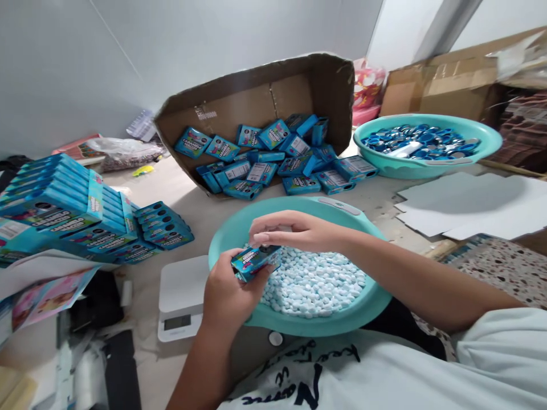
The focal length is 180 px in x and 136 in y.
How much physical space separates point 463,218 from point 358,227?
291 millimetres

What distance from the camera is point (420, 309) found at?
0.801 feet

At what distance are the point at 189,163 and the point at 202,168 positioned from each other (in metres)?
0.061

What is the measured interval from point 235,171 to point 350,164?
0.335 m

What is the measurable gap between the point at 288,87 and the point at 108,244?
2.435ft

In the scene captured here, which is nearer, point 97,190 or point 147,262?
point 97,190

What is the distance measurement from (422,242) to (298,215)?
0.369m

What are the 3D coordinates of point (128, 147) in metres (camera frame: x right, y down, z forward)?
(-0.592, -0.316, 0.666)

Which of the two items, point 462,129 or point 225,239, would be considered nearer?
point 225,239

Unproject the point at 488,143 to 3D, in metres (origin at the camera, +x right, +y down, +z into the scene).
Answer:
(0.500, -0.192, 0.509)

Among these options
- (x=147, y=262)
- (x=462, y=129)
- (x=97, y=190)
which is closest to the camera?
(x=97, y=190)

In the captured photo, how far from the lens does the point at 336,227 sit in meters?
0.237

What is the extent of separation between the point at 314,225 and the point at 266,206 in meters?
0.184

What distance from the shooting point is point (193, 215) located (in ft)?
1.771

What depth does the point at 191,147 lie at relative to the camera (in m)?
0.511

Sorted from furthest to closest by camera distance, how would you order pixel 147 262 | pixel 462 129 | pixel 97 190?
pixel 462 129
pixel 147 262
pixel 97 190

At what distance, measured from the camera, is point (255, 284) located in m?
0.257

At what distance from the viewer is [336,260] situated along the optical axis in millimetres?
383

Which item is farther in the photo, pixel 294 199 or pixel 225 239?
pixel 294 199

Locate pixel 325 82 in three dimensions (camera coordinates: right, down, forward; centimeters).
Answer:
(14.4, -46.0, 54.3)

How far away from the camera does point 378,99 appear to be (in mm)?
1319

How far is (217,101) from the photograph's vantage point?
1.623 ft

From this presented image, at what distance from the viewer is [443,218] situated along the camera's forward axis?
48.2cm
